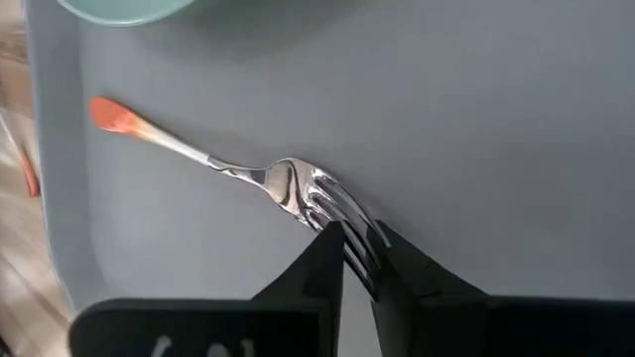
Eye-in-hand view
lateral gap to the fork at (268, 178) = 3 cm to the left
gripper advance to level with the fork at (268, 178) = 2 cm
